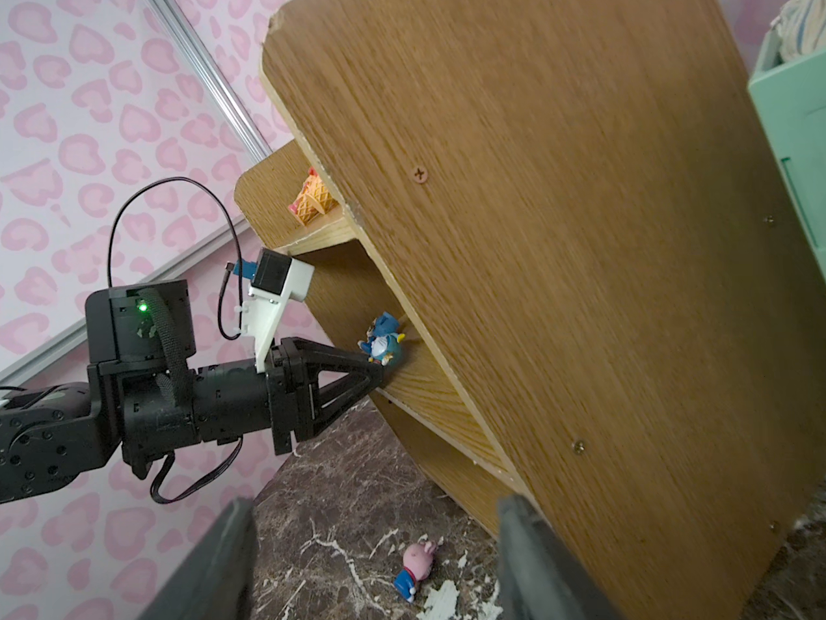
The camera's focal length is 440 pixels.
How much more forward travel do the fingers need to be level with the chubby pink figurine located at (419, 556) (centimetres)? 20.1 centimetres or so.
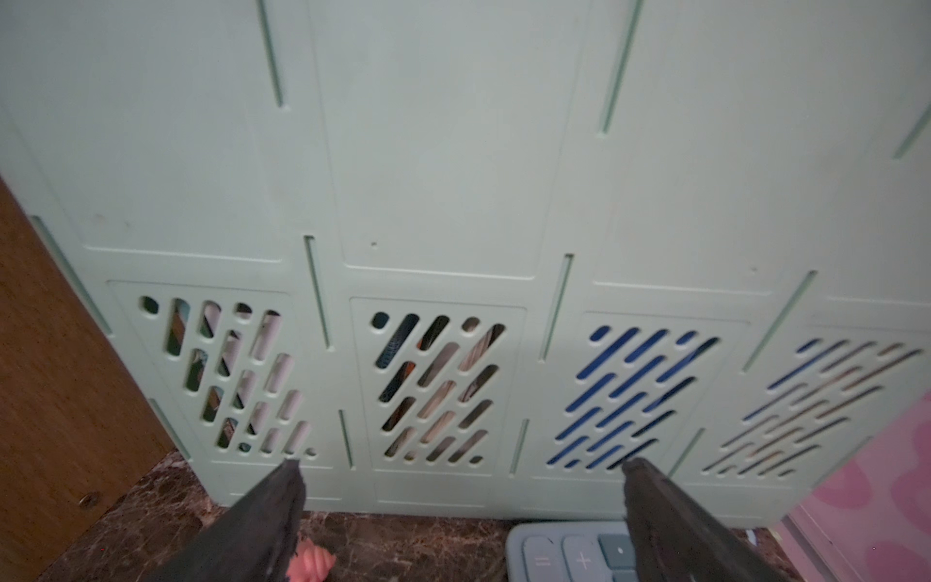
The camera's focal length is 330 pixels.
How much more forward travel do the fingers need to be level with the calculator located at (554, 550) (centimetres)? 3.5 centimetres or so.
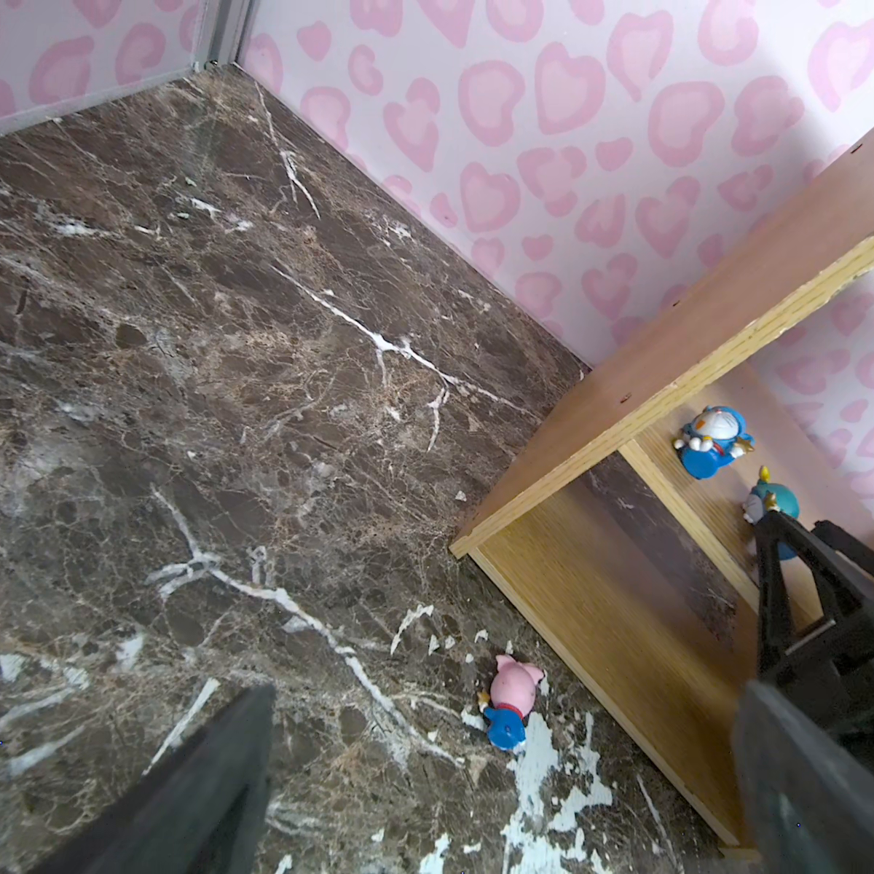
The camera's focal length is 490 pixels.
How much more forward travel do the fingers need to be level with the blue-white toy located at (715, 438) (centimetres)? 18.4 centimetres or so.
